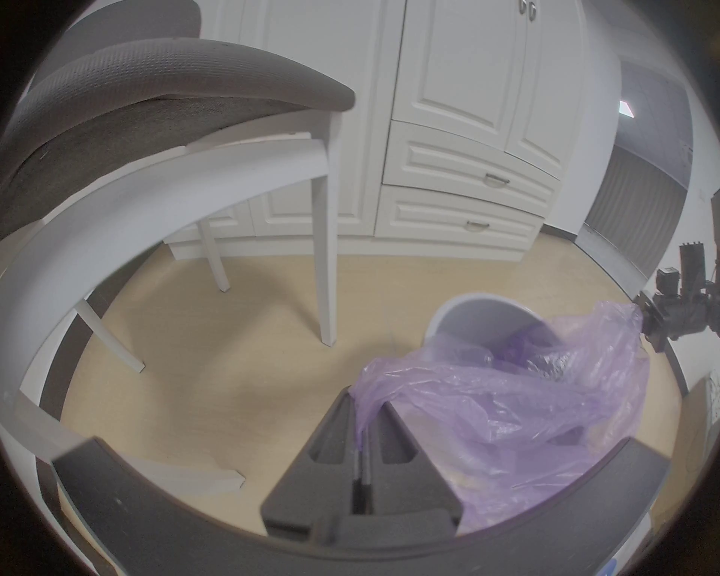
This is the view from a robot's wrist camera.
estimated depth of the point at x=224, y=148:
82 mm
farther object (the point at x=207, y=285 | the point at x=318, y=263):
the point at x=207, y=285
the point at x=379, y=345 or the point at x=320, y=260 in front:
the point at x=320, y=260
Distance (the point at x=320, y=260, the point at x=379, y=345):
257 mm
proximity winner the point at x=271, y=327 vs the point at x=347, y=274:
the point at x=271, y=327
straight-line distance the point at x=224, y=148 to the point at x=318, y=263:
204 mm
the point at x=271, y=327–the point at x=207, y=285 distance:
299 mm
